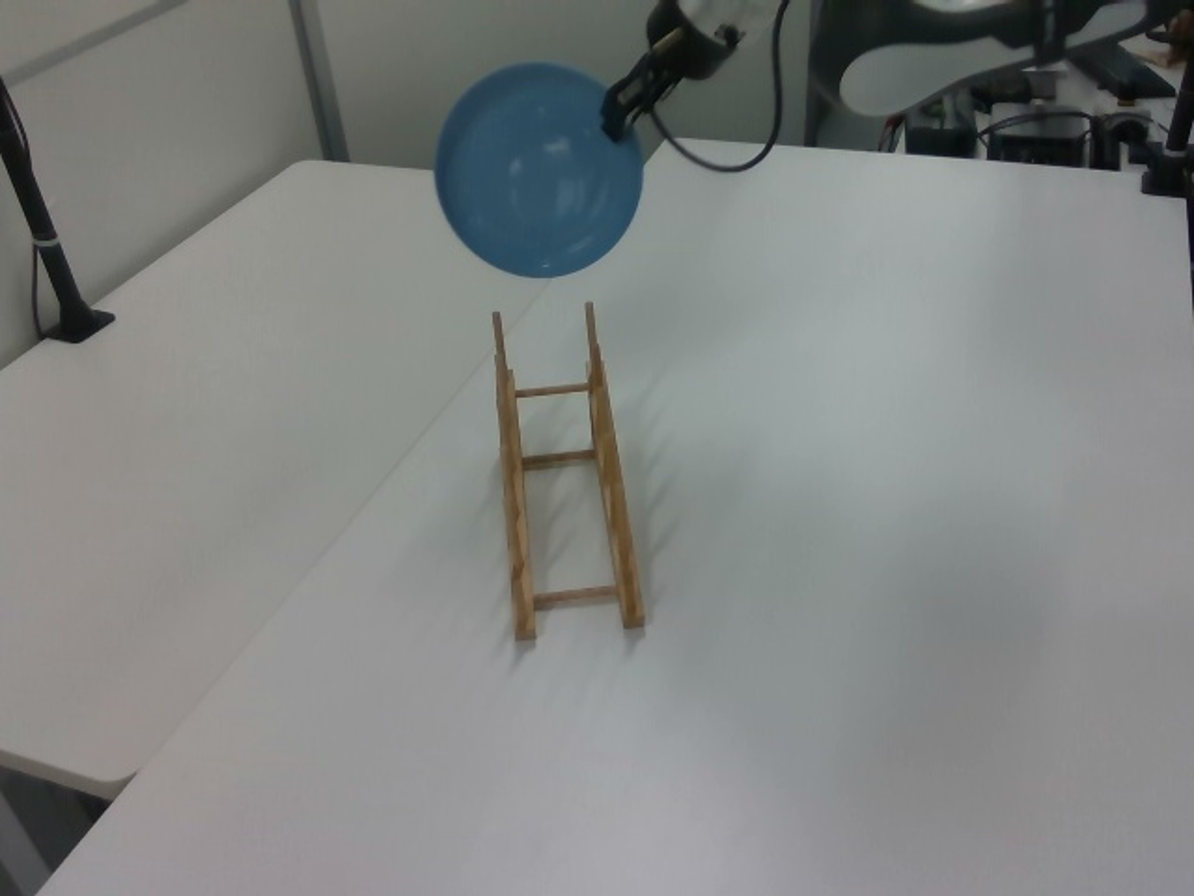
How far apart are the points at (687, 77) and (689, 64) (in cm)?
1.5
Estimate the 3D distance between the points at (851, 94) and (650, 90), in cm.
21.1
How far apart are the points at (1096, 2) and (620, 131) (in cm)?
43.0
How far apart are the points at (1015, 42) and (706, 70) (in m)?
0.26
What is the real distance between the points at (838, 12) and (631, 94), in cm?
21.1
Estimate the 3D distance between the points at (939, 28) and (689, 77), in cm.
23.3
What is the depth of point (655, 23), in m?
0.94
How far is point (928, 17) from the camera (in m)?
0.79
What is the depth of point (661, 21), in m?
0.94
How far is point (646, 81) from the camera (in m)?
0.97
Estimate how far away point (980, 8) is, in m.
0.79
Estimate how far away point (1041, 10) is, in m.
0.78
